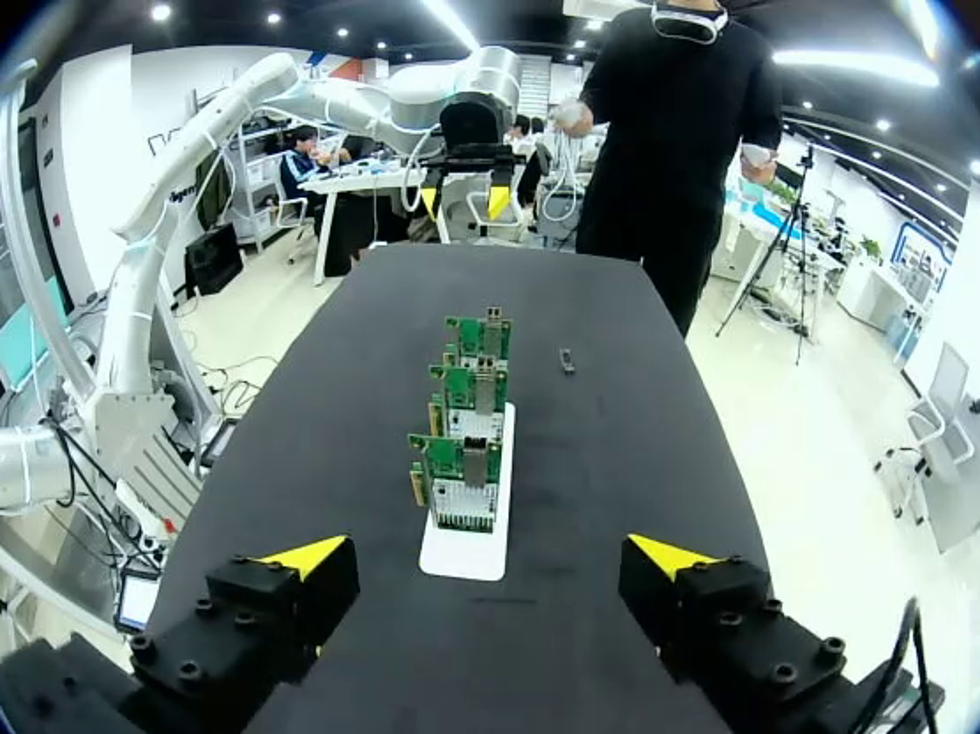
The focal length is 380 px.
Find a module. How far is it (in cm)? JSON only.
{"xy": [454, 475], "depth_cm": 26.2}
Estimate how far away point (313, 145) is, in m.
2.273
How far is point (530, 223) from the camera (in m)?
2.624
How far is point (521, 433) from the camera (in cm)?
44.4
